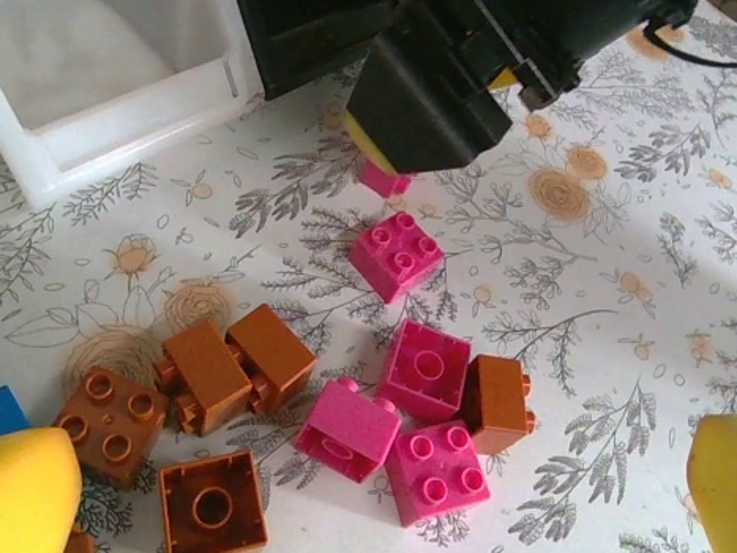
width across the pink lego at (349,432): 3.1 cm
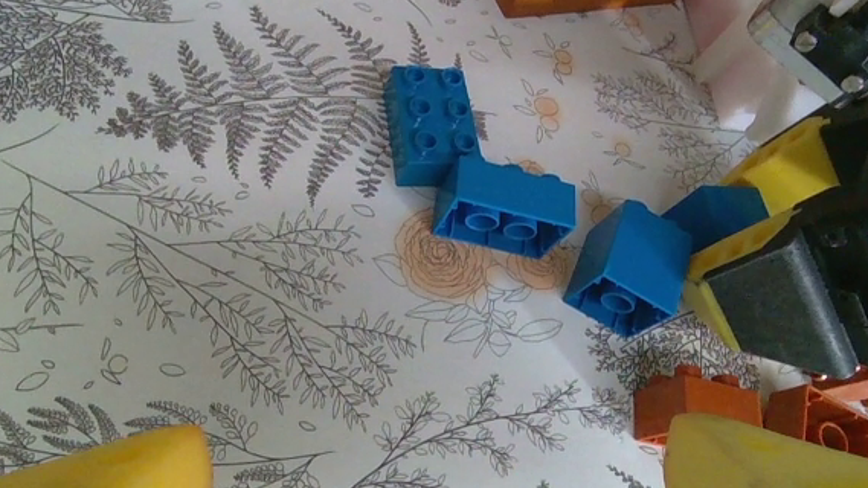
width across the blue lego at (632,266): 4.4 cm
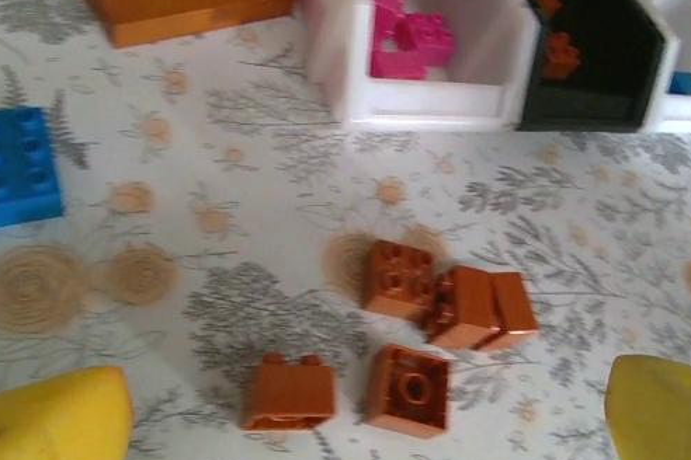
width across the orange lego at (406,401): 3.5 cm
